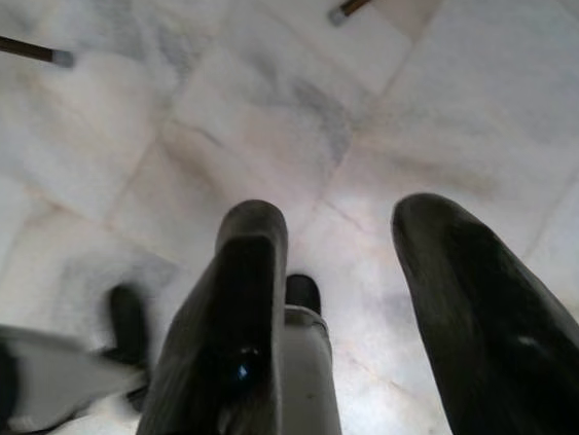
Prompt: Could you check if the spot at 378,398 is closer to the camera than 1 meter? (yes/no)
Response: Yes

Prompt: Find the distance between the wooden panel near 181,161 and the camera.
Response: There isn't a wooden panel in this view.

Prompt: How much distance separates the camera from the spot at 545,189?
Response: The spot at 545,189 sits about 0.637 meters away.

